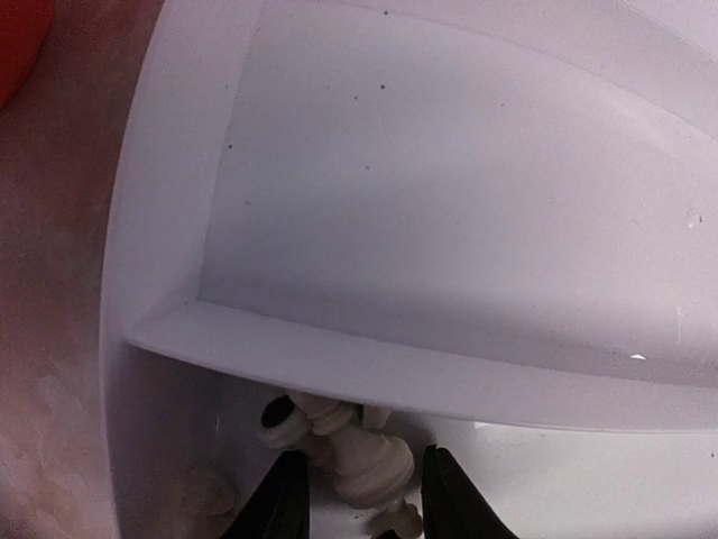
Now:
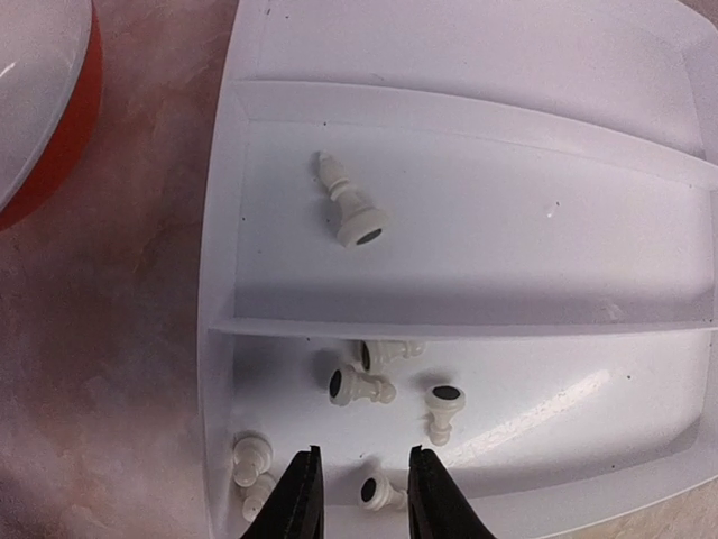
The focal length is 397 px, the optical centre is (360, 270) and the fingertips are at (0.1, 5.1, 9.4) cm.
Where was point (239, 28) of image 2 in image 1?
out of view
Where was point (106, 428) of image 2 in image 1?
[63, 439]
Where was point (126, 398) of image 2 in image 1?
[84, 410]
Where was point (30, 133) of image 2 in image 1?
out of view
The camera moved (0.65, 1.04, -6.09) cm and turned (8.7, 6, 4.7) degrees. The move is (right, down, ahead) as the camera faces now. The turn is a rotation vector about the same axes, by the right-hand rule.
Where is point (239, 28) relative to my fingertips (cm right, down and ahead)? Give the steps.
Same point in image 1: out of view, so can't triangulate
Depth by eye ≈ 12.8 cm
Right of the camera ≈ -4.6 cm
Down from the camera ≈ -9.2 cm
Offset = (right, down, depth) - fingertips = (-4.6, -9.2, 12.8) - (0.1, 5.1, 9.4) = (-4.7, -14.3, 3.4) cm
Between the fingers? no
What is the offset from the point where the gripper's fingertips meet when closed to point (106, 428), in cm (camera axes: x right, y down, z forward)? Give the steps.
Same point in image 1: (63, 439)
Lens distortion: too large to triangulate
Depth by eye ≈ 13.9 cm
Right of the camera ≈ -11.1 cm
Down from the camera ≈ 6.9 cm
Offset = (right, down, depth) - fingertips = (-11.1, 6.9, 13.9) - (0.1, 5.1, 9.4) = (-11.2, 1.8, 4.5) cm
Between the fingers? no
